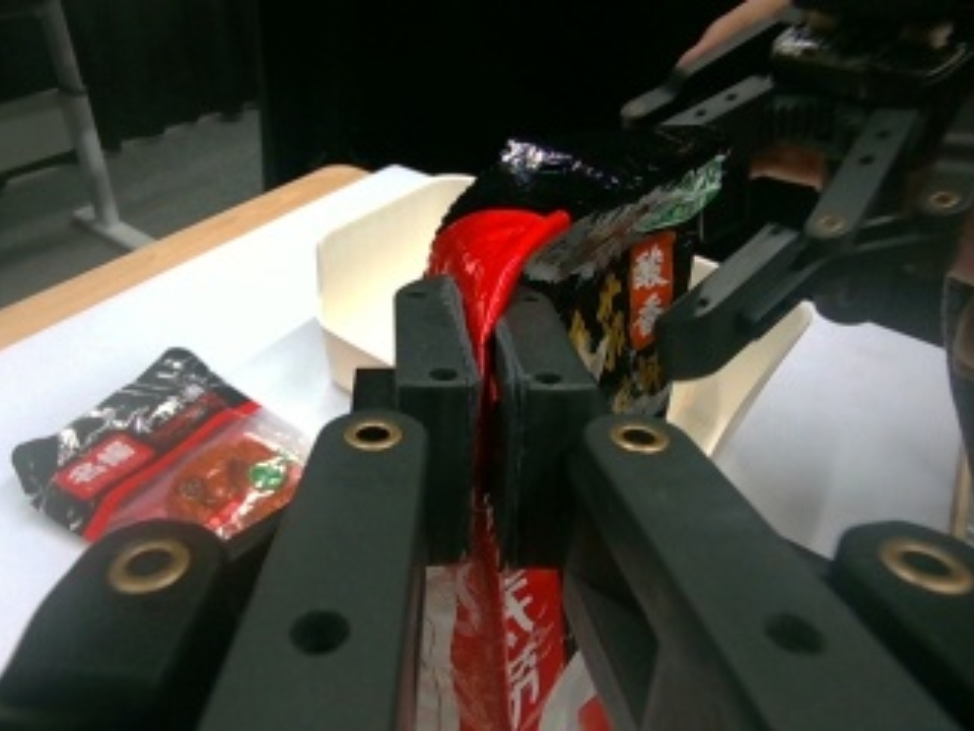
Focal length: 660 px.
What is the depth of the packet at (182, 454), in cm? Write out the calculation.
Physical span ≈ 11.4 cm
Opposite edges: (68, 527), (261, 405)
Span in pixels = √((261 − 68)² + (527 − 405)²) = 228 px
Distance from the camera = focal length × physical span ÷ span in pixels = 660 × 11.4 ÷ 228 = 33.0 cm
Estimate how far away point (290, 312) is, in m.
0.466
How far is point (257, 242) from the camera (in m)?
0.543
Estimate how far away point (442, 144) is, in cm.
138.8
